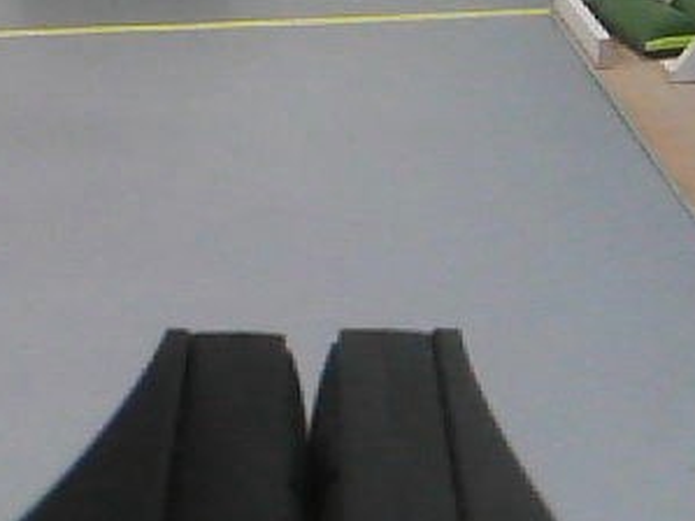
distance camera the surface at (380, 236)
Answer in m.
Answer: 2.12
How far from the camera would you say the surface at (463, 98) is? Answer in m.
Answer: 2.71
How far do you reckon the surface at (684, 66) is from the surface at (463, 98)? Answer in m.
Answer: 0.52
